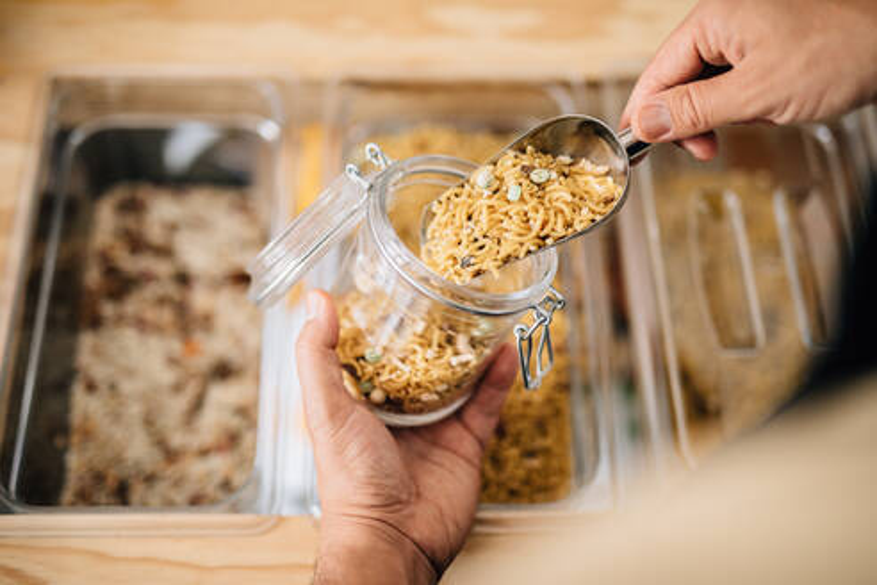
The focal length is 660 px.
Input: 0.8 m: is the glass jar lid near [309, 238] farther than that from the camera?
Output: No.
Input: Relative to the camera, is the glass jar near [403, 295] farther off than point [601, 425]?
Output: No.
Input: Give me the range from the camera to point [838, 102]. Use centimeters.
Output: 35.0 cm.
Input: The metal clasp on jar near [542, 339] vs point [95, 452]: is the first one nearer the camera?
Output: Yes.
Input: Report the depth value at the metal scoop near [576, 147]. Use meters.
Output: 0.327 m.
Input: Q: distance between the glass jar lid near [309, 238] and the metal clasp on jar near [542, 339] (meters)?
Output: 0.125 m.
